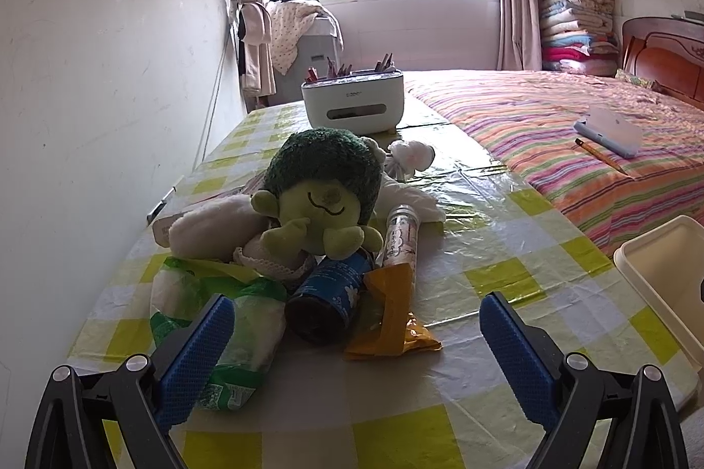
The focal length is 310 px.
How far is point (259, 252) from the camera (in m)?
0.229
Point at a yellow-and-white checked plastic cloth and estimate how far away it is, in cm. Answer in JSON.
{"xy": [405, 453], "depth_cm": 13.4}
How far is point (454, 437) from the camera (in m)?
0.137
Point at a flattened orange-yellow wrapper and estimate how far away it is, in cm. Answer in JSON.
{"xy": [390, 316], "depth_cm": 17.4}
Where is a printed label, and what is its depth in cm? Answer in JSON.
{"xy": [402, 238], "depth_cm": 26.4}
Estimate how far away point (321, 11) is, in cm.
186.8
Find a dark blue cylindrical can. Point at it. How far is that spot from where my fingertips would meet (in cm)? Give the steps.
Where the fingertips would meet: pixel (354, 294), depth ≈ 13.1 cm
Dark blue cylindrical can: pixel (329, 301), depth ≈ 18.8 cm
Ahead = object depth − fingertip depth = 18.8 − 13.1 = 5.7 cm
Right of the fingertips ≈ -1.6 cm
Down from the fingertips ≈ 2.0 cm
Distance = √(ahead² + right² + down²) = √(5.7² + (-1.6)² + 2.0²) = 6.2 cm
